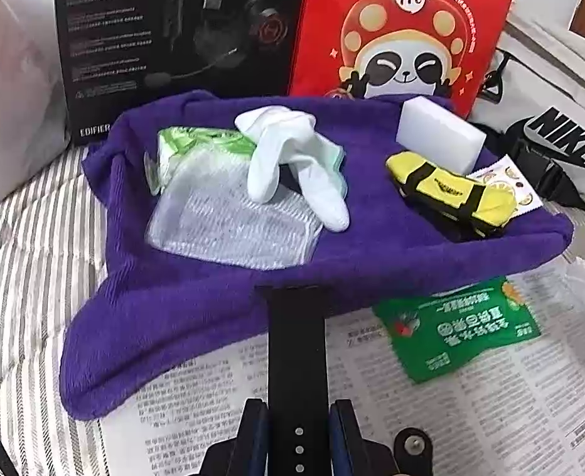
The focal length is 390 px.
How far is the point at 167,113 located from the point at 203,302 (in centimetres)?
20.2

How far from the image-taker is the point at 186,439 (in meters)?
0.156

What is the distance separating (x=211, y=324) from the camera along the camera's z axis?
18.2 cm

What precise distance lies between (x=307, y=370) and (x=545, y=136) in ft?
1.411

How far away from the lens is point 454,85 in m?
0.397

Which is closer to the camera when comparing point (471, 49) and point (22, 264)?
point (22, 264)

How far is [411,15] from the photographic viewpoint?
327 mm

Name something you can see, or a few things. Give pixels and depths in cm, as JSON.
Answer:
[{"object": "black watch strap", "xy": [298, 378], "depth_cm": 12.4}, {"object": "purple towel", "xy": [201, 310], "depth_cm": 17.2}]

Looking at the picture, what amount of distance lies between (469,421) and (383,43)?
338 mm

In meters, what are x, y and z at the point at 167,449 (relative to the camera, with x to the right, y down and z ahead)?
(-0.059, 0.095, 0.151)

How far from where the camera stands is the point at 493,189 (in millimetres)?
293

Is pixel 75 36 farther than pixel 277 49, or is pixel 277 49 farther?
pixel 277 49

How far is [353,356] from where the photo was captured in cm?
20.1

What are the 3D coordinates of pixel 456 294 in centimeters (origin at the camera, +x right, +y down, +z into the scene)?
(11.1, 3.5, 24.2)

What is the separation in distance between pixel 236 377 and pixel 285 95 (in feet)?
0.924

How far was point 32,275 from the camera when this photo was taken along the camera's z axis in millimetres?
214

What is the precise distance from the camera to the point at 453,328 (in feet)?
0.720

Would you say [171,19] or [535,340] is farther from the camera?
[171,19]
